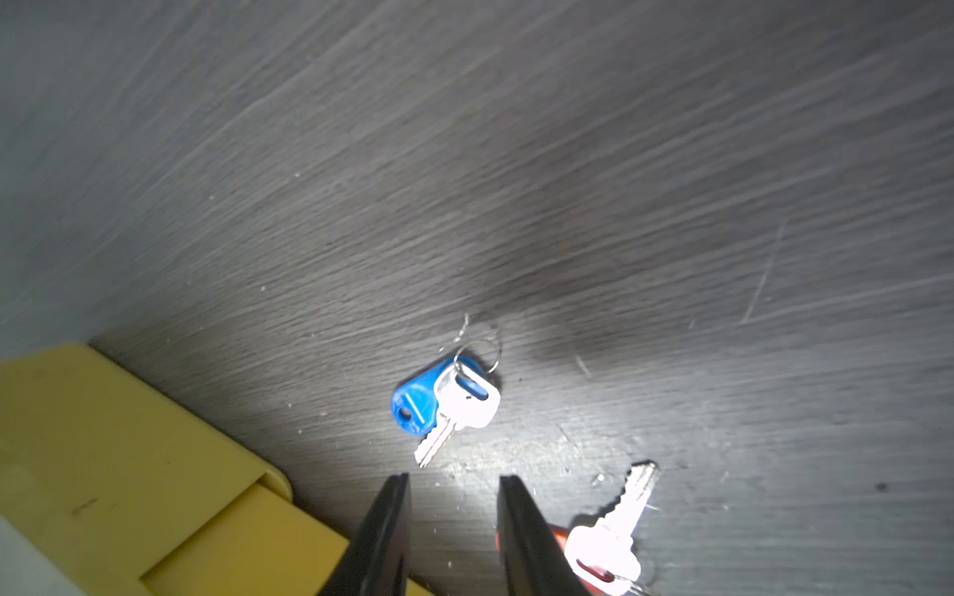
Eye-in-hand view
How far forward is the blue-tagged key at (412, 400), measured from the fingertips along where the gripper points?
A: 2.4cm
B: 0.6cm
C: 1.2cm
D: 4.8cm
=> D
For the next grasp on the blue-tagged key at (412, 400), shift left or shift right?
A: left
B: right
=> A
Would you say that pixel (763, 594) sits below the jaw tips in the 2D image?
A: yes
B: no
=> A
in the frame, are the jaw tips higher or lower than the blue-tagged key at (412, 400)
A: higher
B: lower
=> B
